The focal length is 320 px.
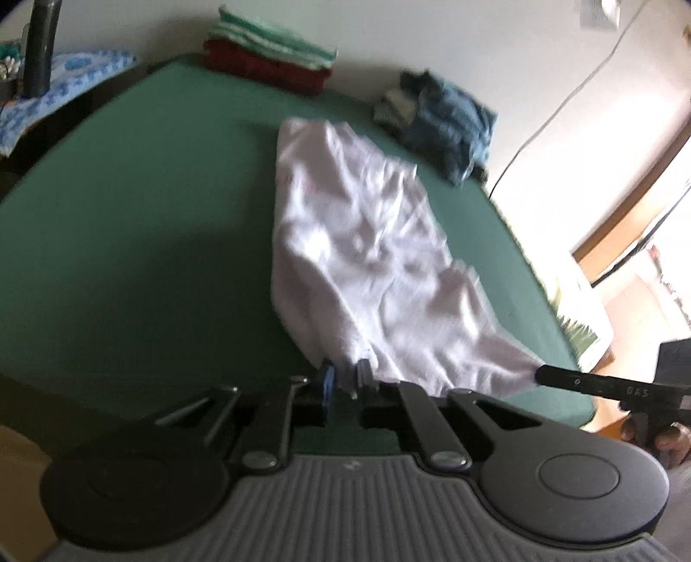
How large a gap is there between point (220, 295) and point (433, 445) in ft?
0.680

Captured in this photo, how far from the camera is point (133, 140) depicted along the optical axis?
0.942 feet

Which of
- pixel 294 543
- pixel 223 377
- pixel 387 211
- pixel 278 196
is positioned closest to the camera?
pixel 294 543

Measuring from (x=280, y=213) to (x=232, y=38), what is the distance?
49.2 cm

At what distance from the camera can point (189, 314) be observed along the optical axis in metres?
0.207

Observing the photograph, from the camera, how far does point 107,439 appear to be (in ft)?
0.180

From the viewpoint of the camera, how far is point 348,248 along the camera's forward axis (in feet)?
0.939

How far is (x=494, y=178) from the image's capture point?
3.100 feet

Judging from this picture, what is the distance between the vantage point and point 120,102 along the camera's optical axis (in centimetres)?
32.0

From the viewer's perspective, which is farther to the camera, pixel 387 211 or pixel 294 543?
pixel 387 211

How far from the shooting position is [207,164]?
1.045 feet

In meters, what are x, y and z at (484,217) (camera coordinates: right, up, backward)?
(0.248, 0.141, -0.587)

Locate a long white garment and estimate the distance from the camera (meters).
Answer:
[366,241], 0.300 meters

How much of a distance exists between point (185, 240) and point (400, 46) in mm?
708

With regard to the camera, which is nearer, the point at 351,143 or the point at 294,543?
the point at 294,543

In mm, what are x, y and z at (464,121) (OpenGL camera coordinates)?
(231, 362, -601)

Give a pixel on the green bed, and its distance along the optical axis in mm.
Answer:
(129,224), 224 mm

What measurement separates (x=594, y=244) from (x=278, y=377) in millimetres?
1487

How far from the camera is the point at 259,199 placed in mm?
321
